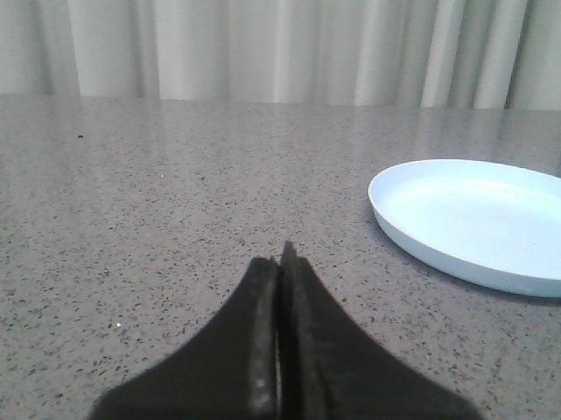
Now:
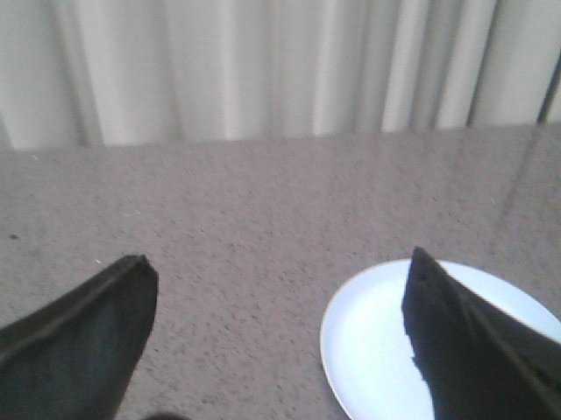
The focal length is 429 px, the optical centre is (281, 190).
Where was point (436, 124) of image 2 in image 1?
[475, 106]
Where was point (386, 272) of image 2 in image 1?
[431, 168]
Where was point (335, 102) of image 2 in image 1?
[379, 74]
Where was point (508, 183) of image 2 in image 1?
[549, 140]
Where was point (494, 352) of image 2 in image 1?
on the gripper
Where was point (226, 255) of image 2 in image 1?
[274, 159]
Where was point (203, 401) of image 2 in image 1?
[254, 231]
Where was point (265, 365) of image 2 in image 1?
[312, 217]
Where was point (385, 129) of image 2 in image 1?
[425, 105]
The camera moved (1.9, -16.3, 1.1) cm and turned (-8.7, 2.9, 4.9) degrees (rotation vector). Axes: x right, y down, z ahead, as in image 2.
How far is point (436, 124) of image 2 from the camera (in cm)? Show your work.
In image 1: (475, 106)
Lens distortion: small
Corrected for the turn = (475, 106) rotated by (8.7, -2.9, -4.9) degrees = (447, 22)
Shift in y = 22 − 124 = -102 px
Pixels from centre = 22 − 190 = -168 px
Depth = (focal length × move down − pixels from centre × move ahead) ÷ shift = (429 × (-16.3) − (-168) × 1.1) ÷ (-102) = (-6992.7 − (-184.8)) ÷ (-102) = -6807.9 ÷ (-102) = 66.7 cm
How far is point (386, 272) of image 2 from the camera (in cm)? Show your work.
In image 1: (431, 168)
Lens distortion: small
Corrected for the turn = (431, 168) rotated by (8.7, -2.9, -4.9) degrees = (405, 91)
Shift in y = 91 − 272 = -181 px
Pixels from centre = 91 − 190 = -99 px
Depth = (focal length × move down − pixels from centre × move ahead) ÷ shift = (429 × (-16.3) − (-99) × 1.1) ÷ (-181) = (-6992.7 − (-108.9)) ÷ (-181) = -6883.8 ÷ (-181) = 38.0 cm
